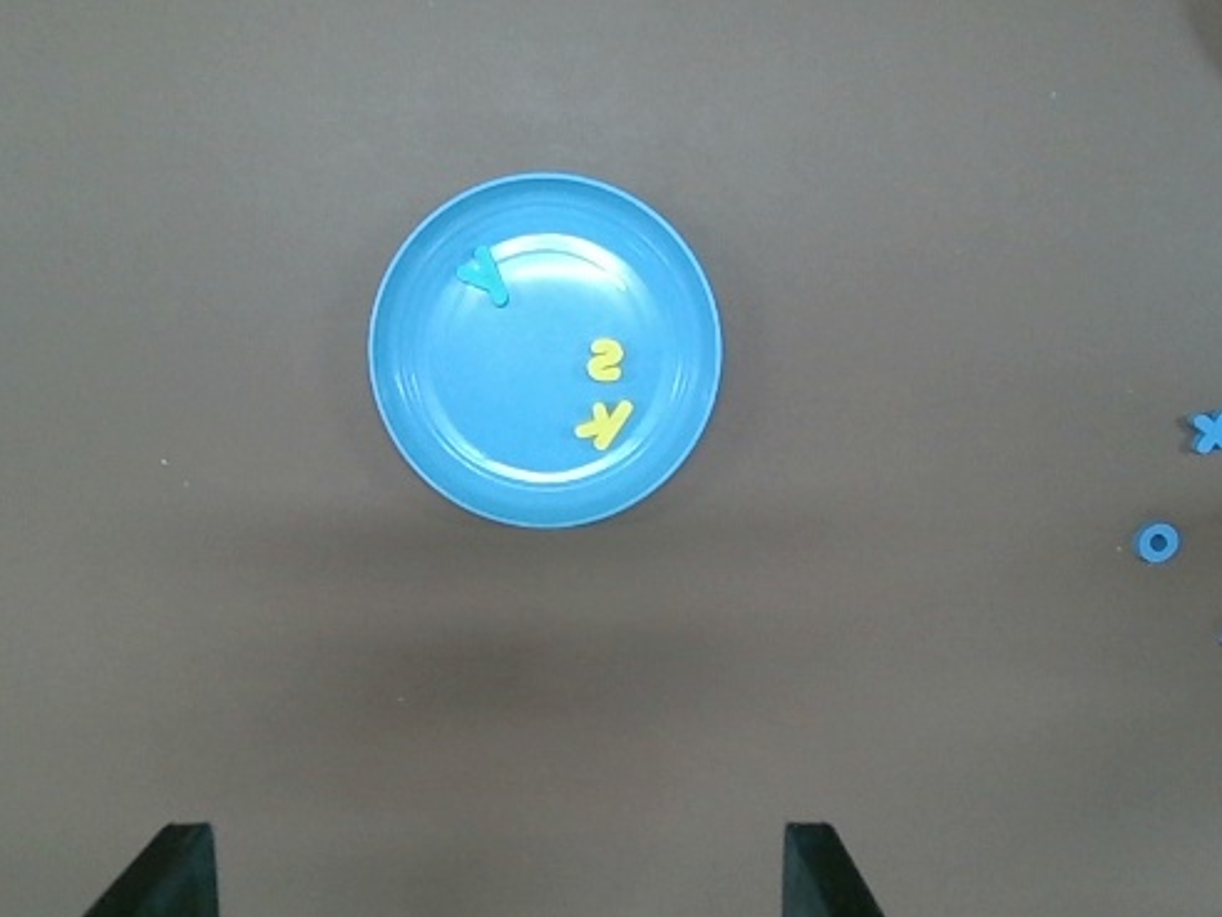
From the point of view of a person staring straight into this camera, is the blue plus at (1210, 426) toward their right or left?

left

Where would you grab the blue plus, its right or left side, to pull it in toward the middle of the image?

left

